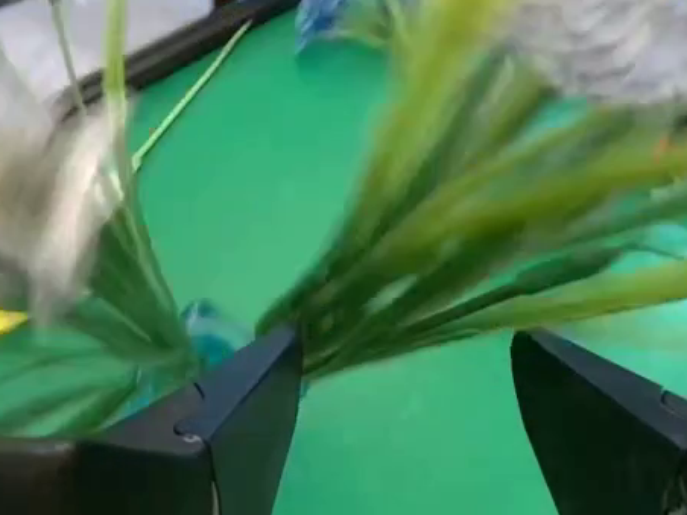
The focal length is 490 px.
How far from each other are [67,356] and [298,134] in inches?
9.32

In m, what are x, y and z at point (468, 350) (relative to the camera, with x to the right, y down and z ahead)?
(0.089, 0.066, 0.349)

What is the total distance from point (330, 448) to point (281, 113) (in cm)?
27.0

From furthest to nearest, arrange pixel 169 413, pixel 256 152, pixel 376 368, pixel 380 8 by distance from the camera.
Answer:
pixel 380 8, pixel 256 152, pixel 376 368, pixel 169 413

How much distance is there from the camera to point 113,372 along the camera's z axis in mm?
293

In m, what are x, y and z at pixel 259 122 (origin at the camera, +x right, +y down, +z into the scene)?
(-0.070, -0.112, 0.408)

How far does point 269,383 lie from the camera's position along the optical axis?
8.1 centimetres

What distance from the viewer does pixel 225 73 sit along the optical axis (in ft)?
1.398

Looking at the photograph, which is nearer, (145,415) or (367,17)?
(145,415)

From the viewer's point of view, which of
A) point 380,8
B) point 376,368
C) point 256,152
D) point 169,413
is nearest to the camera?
point 169,413

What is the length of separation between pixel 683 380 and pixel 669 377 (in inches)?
0.48

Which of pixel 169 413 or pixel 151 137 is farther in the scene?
pixel 151 137

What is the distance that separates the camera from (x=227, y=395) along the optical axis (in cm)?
7.1

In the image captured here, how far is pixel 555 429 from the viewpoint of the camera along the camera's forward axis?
8.4cm

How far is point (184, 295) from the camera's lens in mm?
325

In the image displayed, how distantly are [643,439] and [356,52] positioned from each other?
1.538 ft

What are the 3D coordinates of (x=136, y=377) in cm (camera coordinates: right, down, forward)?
(-12.4, 7.2, 29.4)

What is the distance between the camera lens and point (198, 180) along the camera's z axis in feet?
1.213

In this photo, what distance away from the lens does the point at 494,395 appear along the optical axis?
0.336 metres

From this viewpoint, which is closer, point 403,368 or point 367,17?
point 403,368

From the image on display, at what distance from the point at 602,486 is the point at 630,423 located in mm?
13

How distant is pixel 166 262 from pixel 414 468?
8.25 inches

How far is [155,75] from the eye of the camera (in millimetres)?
403
